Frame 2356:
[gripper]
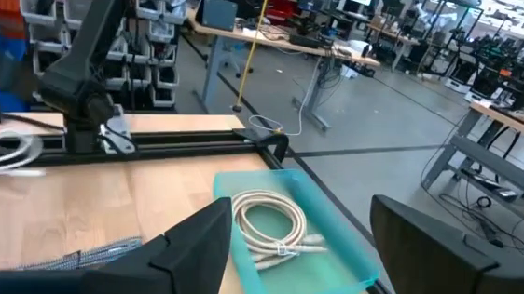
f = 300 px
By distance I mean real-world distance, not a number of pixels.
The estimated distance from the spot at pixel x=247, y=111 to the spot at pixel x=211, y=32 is 3.4 feet.
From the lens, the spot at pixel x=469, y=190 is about 9.3 feet away.
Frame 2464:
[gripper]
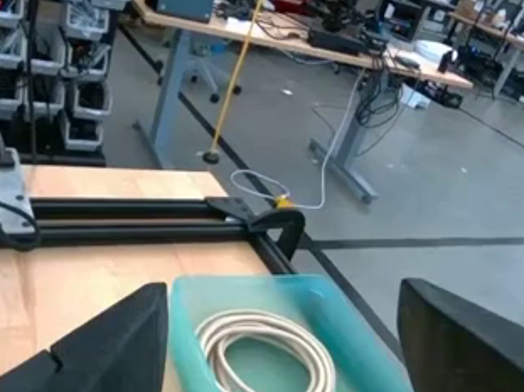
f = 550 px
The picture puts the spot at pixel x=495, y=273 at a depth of 9.4 feet.
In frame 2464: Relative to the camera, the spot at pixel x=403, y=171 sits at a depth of 12.3 feet.
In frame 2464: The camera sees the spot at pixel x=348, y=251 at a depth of 8.4 feet.
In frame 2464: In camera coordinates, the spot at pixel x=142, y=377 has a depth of 0.3 feet.
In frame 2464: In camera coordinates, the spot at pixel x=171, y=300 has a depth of 1.7 feet.
